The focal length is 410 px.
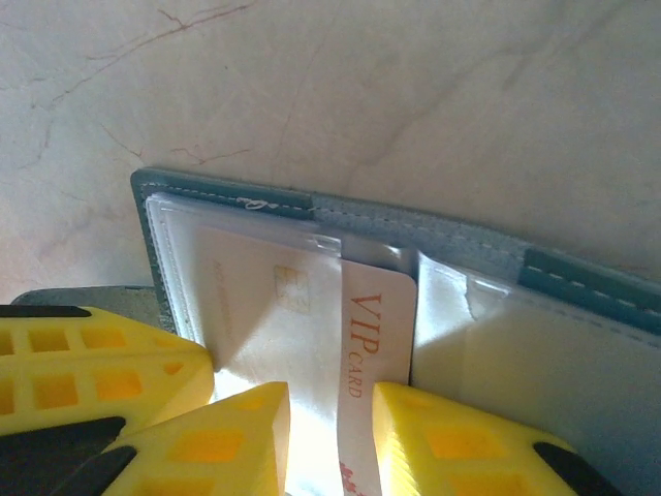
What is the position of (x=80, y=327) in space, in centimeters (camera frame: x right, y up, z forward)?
(-6.5, -2.0, 10.6)

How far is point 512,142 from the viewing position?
2.46 inches

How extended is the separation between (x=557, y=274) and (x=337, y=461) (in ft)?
0.25

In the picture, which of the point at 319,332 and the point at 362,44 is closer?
the point at 362,44

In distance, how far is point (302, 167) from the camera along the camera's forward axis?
85mm

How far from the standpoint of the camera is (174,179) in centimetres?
10.4

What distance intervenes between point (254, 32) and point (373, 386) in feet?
0.25

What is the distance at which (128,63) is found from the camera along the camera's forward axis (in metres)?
0.10

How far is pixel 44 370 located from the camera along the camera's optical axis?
8.8cm

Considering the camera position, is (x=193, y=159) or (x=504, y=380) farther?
(x=193, y=159)

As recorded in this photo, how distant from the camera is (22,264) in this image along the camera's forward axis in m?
0.19

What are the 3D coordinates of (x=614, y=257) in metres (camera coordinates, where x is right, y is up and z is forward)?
(0.044, -0.001, 0.062)

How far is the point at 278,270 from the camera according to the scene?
0.09 meters

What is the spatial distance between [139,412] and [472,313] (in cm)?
7.2

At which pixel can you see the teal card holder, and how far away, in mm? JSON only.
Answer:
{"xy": [413, 221], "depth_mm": 74}

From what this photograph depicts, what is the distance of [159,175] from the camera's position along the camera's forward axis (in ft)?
0.35

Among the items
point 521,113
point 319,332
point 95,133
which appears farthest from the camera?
point 95,133

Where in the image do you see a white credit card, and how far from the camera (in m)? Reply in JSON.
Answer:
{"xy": [377, 321], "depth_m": 0.082}
